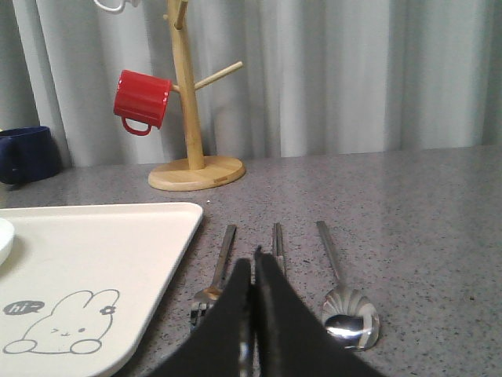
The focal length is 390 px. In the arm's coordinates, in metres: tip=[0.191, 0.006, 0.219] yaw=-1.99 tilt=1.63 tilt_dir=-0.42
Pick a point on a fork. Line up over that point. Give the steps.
Fork: at (205, 298)
Spot straight below the gripper: below the picture
Offset right in the picture ≈ -0.044 m
Offset up in the picture ≈ 0.135 m
Picture right, in the arm's axes = (cos(yaw), sin(yaw)) = (cos(-1.99), sin(-1.99)) = (-0.407, -0.913)
Picture up, in the arm's axes = (-sin(yaw), cos(yaw)) = (0.913, -0.407)
Move = offset right * picture right + offset up * picture up = -0.044 * (-0.407, -0.913) + 0.135 * (0.913, -0.407) = (0.141, -0.015) m
New position = tip + move = (0.191, 0.006) + (0.141, -0.015) = (0.332, -0.009) m
Length of the move = sqrt(0.141^2 + (-0.015)^2) = 0.142 m
Lined up before moving (within 0.02 m)? 0.142 >= 0.02, so no
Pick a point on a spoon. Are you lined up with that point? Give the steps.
Spoon: at (351, 321)
Spot straight below the gripper: below the picture
Offset right in the picture ≈ 0.053 m
Offset up in the picture ≈ 0.110 m
Picture right, in the arm's axes = (cos(yaw), sin(yaw)) = (cos(-1.99), sin(-1.99)) = (-0.407, -0.913)
Picture up, in the arm's axes = (-sin(yaw), cos(yaw)) = (0.913, -0.407)
Move = offset right * picture right + offset up * picture up = 0.053 * (-0.407, -0.913) + 0.110 * (0.913, -0.407) = (0.079, -0.093) m
New position = tip + move = (0.191, 0.006) + (0.079, -0.093) = (0.270, -0.087) m
Length of the move = sqrt(0.079^2 + (-0.093)^2) = 0.122 m
Lined up (within 0.02 m)? 0.122 >= 0.02, so no
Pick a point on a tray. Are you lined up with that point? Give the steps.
Tray: at (88, 270)
Spot straight below the gripper: below the picture
Offset right in the picture ≈ -0.160 m
Offset up in the picture ≈ 0.209 m
Picture right, in the arm's axes = (cos(yaw), sin(yaw)) = (cos(-1.99), sin(-1.99)) = (-0.407, -0.913)
Picture up, in the arm's axes = (-sin(yaw), cos(yaw)) = (0.913, -0.407)
Move = offset right * picture right + offset up * picture up = -0.160 * (-0.407, -0.913) + 0.209 * (0.913, -0.407) = (0.256, 0.061) m
New position = tip + move = (0.191, 0.006) + (0.256, 0.061) = (0.447, 0.067) m
Length of the move = sqrt(0.256^2 + 0.061^2) = 0.263 m
Lined up (within 0.02 m)? 0.263 >= 0.02, so no
